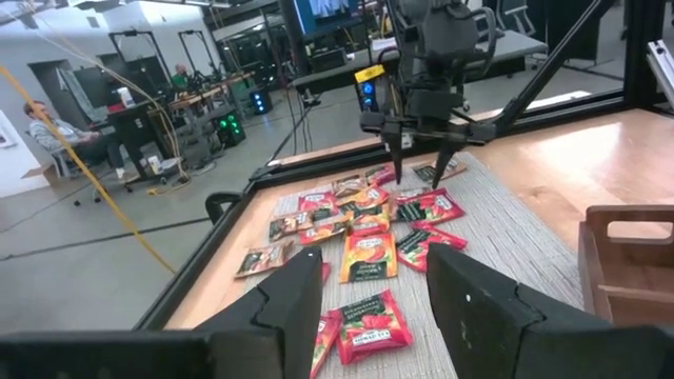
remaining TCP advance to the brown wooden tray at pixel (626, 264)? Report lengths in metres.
about 0.150 metres
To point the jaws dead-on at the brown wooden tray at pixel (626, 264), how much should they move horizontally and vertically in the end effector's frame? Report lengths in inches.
9.0 inches to the right; 3.9 inches down
